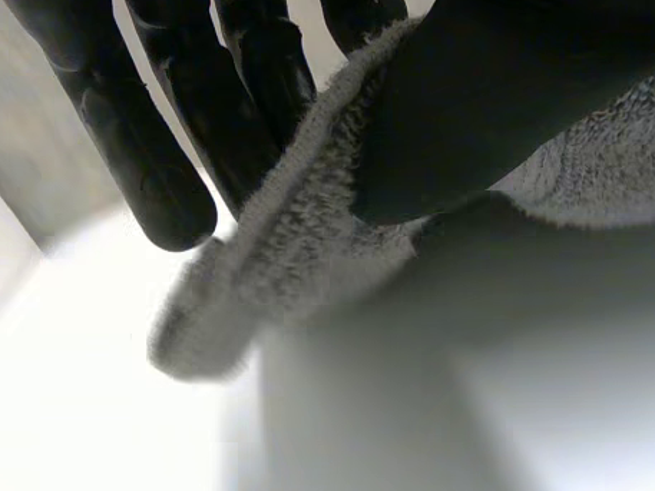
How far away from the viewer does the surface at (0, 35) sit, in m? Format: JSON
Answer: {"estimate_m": 0.586}
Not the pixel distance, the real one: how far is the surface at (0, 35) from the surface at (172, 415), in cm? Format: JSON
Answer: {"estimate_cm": 48.3}
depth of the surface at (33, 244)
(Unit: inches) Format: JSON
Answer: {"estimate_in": 25.7}
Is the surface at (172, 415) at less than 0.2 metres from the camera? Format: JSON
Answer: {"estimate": false}
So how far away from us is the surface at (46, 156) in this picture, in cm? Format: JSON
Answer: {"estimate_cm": 63.9}
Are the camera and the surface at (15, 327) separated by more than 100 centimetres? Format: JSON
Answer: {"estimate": false}
